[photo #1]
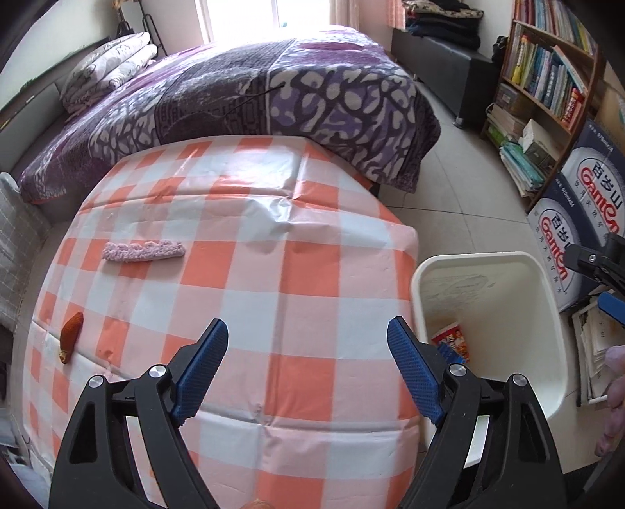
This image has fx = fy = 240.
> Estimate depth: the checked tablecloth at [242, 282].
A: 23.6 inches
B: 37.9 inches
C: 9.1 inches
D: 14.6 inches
C: 9.1 inches
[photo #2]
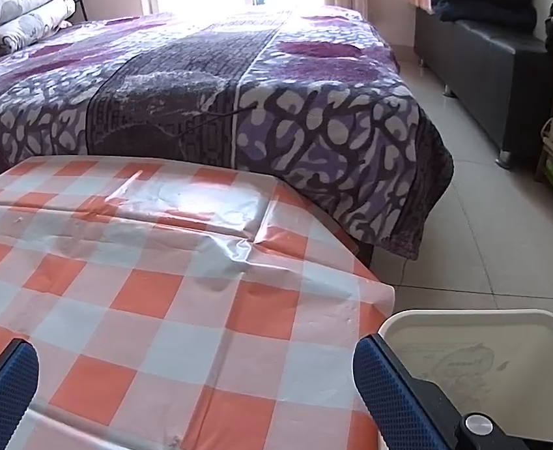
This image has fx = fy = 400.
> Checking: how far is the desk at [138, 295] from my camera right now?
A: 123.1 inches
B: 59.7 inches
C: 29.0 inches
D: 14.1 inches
D: 14.1 inches
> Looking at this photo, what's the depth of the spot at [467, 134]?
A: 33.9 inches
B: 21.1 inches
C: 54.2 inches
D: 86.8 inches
C: 54.2 inches
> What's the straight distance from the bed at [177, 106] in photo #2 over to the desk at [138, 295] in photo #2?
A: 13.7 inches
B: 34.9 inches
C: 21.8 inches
A: 13.7 inches
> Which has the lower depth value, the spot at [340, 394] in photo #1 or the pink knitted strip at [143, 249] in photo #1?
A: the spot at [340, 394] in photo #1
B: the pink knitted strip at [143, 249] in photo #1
A: the spot at [340, 394] in photo #1
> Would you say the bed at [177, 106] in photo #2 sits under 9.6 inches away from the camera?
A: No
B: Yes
A: No
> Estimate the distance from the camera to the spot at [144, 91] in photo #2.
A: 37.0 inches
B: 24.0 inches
B: 24.0 inches
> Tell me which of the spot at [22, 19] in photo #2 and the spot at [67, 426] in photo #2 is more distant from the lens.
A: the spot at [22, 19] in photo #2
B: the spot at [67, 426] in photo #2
A: the spot at [22, 19] in photo #2
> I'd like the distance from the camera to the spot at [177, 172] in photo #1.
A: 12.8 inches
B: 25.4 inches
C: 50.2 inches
A: 12.8 inches
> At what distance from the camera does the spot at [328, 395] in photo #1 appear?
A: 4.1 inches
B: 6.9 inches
B: 6.9 inches
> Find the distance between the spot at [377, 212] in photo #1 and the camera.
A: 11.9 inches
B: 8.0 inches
A: 11.9 inches
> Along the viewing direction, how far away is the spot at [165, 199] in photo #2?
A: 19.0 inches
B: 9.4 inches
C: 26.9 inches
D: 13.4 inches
A: 19.0 inches
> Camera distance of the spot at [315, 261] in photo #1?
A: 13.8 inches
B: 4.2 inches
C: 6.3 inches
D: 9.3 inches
D: 9.3 inches
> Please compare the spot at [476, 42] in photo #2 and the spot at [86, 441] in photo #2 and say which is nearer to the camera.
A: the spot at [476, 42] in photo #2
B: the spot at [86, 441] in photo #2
B: the spot at [86, 441] in photo #2
